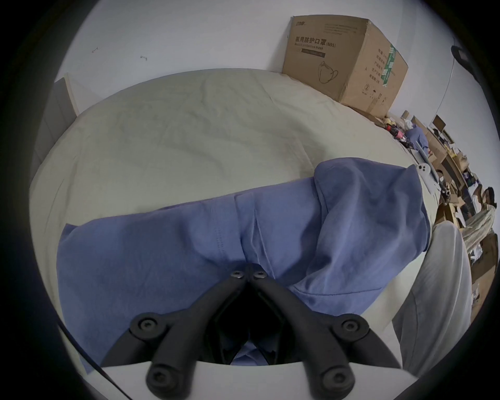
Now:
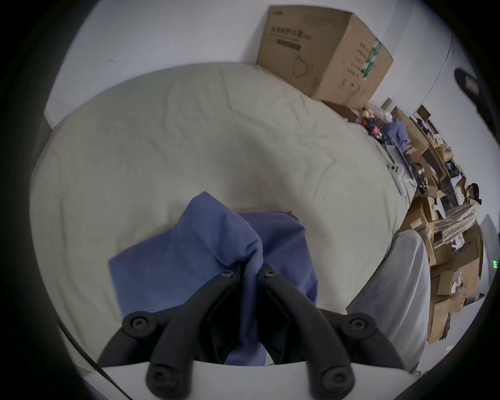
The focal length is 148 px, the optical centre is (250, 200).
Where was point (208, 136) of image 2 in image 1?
[253, 113]
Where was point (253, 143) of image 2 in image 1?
[298, 124]
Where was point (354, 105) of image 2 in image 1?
[377, 113]
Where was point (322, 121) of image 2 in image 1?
[353, 119]
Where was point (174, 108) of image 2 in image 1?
[212, 92]
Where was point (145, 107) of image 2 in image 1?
[181, 91]
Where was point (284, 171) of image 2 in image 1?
[332, 149]
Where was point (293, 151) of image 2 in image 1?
[335, 136]
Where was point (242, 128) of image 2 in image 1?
[285, 112]
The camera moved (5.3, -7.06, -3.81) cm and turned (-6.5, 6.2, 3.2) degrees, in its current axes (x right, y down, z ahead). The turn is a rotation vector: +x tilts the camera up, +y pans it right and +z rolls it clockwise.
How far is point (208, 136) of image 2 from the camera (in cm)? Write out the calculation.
In image 1: (253, 113)
Lens distortion: too large to triangulate
Depth by eye ≈ 27.8 cm
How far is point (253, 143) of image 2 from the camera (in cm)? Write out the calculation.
In image 1: (298, 124)
Lens distortion: too large to triangulate
Depth by eye ≈ 28.9 cm
